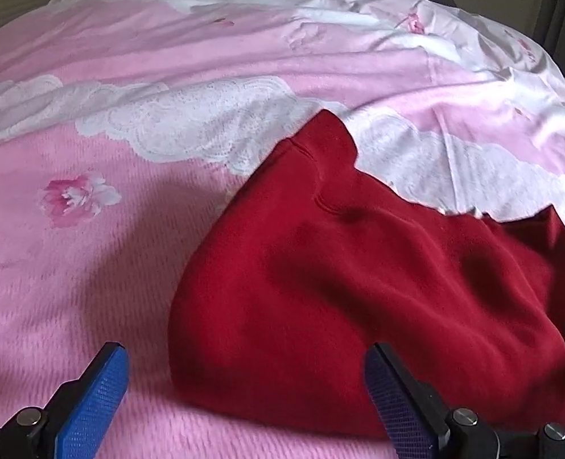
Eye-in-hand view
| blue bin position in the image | blue bin not found |
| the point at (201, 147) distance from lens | 31 centimetres |
